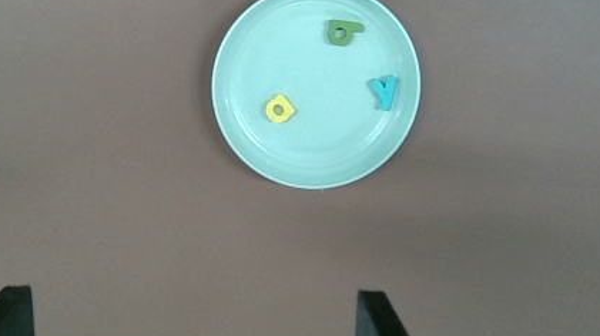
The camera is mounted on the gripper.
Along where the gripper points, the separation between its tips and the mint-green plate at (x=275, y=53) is 0.38 m.
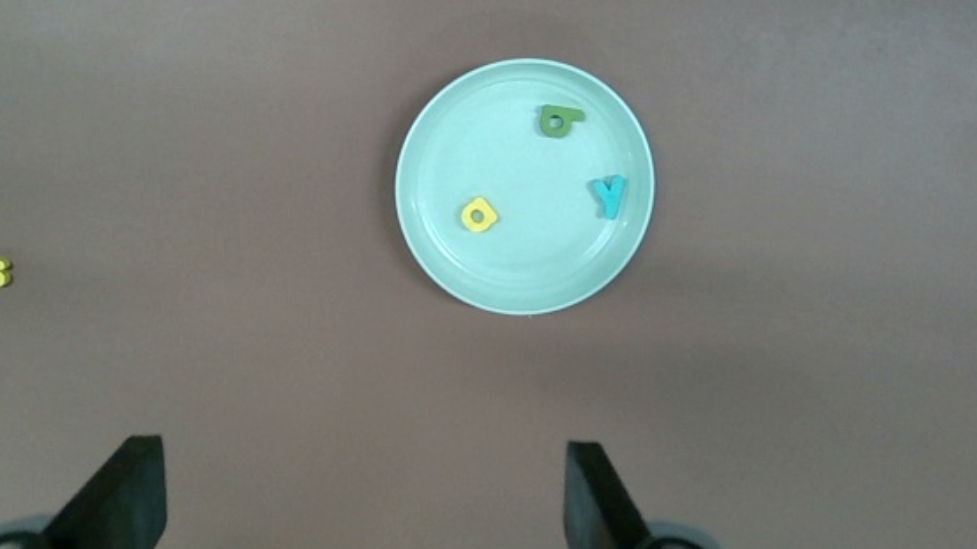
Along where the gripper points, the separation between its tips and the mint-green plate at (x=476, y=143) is 0.38 m.
